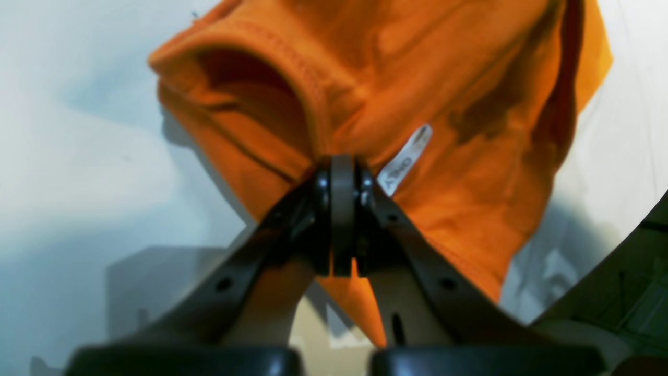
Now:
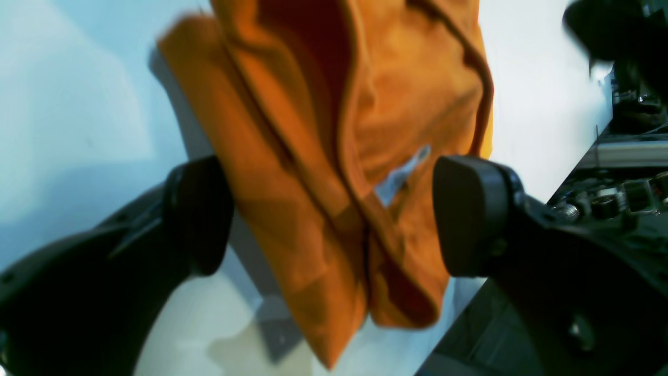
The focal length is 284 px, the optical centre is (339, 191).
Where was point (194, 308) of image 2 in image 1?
hidden
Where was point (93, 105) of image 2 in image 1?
[119, 152]
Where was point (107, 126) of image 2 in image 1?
[132, 165]
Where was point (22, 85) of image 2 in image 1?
[72, 150]
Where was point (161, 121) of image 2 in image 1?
[170, 152]
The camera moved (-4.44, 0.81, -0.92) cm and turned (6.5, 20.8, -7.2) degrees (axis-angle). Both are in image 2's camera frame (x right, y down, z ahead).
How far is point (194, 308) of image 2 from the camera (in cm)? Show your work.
Same point in image 1: hidden, so can't triangulate
Estimated depth ≈ 10.6 cm
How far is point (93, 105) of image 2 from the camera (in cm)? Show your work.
Same point in image 1: (119, 152)
Lens distortion: small
With the camera's turn undone = (119, 152) rotated by (-6.5, -20.8, 7.2) degrees = (-107, 125)
Disparity in x = -107 - 93 = -200 px
Pixels from centre = -107 - 339 = -446 px
Depth = (focal length · move right - pixels from centre · move ahead) / disparity = (284 · (-4.44) - (-446) · (-0.92)) / (-200) = (-1260.96 - 410.32) / (-200) = -1671.28 / (-200) = 8.4 cm
